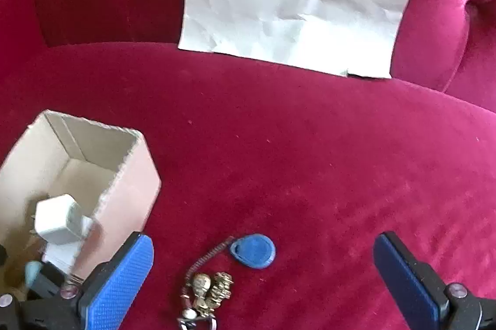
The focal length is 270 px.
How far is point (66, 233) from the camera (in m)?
0.14
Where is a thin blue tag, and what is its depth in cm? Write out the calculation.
Pixel: (253, 251)
Endpoints: (236, 239), (273, 261)
Apparent size = sqrt((273 - 236)^2 + (261 - 239)^2) = 43 px
Real size ≈ 3.3 cm
Distance = focal length * real size / apparent size = 270 * 3.3 / 43 = 20.7 cm
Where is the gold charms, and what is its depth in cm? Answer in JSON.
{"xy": [211, 288], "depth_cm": 17.7}
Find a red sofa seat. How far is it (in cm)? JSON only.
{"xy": [358, 185], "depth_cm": 23.7}
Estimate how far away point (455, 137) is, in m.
0.28
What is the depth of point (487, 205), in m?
0.22
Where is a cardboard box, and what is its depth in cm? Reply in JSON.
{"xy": [64, 159], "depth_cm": 21.8}
